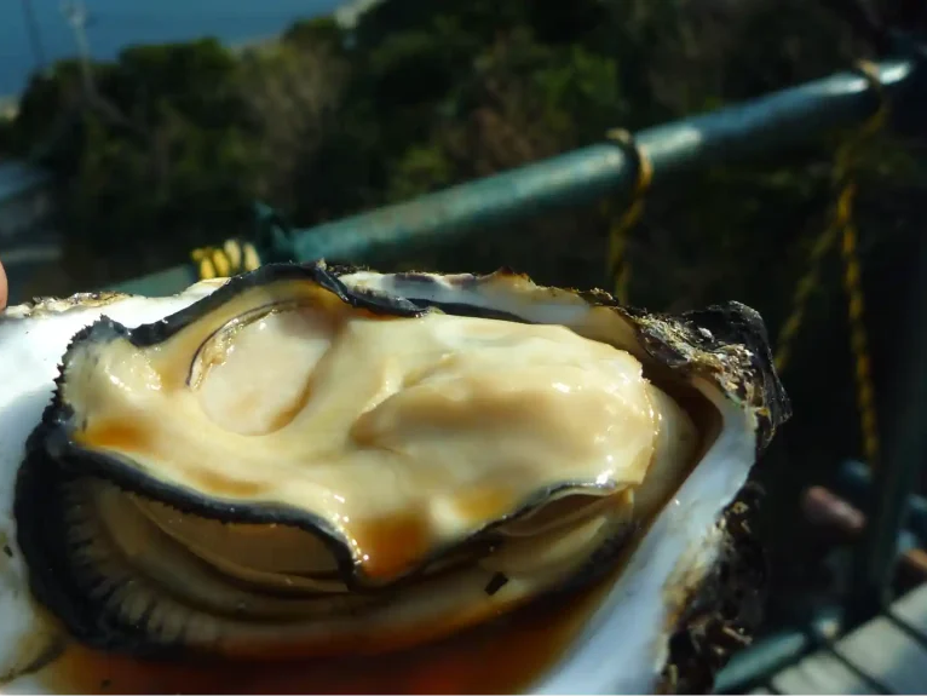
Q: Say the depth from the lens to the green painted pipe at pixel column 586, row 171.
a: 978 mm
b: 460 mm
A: a
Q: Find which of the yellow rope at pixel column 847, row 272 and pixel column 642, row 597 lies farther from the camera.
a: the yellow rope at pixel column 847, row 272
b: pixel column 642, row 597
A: a
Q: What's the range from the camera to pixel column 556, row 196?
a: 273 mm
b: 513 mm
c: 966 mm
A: c
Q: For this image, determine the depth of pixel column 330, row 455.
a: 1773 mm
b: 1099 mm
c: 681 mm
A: c
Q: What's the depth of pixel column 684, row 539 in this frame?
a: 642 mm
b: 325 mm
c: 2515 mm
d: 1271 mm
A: a
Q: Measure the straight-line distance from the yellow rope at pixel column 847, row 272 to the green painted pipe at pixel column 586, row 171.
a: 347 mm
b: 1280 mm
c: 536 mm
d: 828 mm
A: a
